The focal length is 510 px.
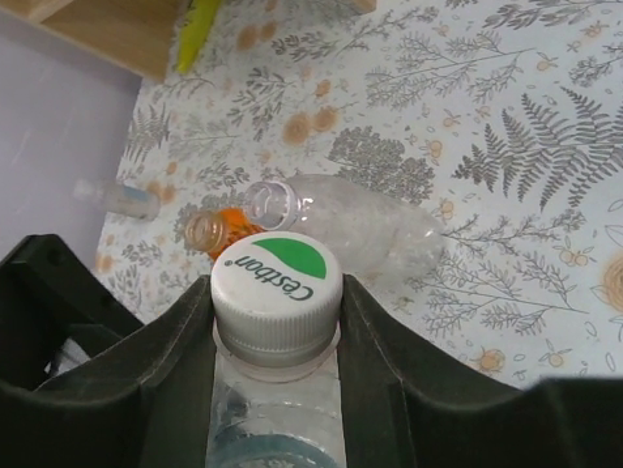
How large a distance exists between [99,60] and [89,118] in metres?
0.096

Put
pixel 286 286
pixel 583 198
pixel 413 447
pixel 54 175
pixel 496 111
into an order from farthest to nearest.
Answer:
pixel 54 175, pixel 496 111, pixel 583 198, pixel 286 286, pixel 413 447

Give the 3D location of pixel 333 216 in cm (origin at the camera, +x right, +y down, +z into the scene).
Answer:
(1.4, -1.1, 33.1)

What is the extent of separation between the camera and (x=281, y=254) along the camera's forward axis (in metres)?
0.141

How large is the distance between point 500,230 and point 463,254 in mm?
37

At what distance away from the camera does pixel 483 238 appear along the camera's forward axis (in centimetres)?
43.4

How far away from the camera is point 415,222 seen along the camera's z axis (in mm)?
468

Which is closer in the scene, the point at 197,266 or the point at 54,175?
the point at 197,266

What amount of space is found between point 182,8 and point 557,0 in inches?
22.44

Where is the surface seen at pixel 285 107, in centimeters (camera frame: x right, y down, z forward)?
(-3.1, -15.1, 60.9)

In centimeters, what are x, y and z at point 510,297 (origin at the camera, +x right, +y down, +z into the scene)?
(15.6, 5.0, 41.3)

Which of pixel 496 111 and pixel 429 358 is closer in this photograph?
pixel 429 358

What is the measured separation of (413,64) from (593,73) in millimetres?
164

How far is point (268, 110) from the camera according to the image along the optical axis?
62.7 centimetres

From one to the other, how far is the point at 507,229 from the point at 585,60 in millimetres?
145

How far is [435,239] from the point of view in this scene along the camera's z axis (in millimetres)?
457

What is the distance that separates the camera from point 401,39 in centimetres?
52.1

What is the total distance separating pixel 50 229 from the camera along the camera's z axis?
793 mm

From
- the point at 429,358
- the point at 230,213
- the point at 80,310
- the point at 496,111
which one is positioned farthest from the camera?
the point at 230,213

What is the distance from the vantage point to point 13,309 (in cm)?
21.4

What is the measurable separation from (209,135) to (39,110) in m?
0.286

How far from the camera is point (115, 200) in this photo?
2.247ft

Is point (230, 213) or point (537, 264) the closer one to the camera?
point (537, 264)
